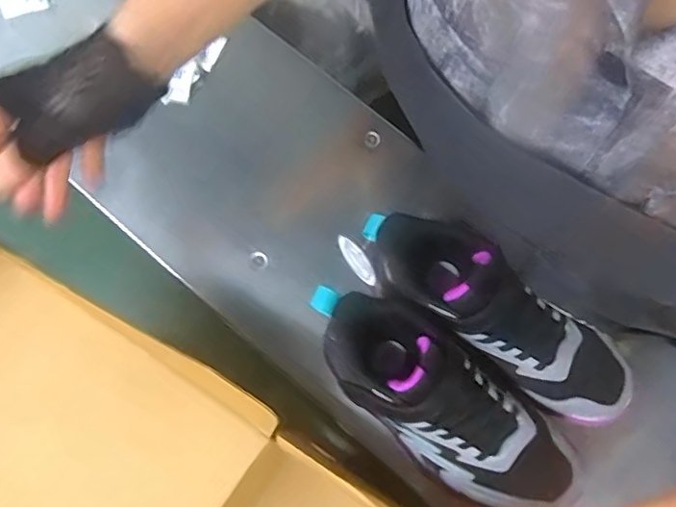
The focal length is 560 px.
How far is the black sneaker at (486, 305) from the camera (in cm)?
41.1
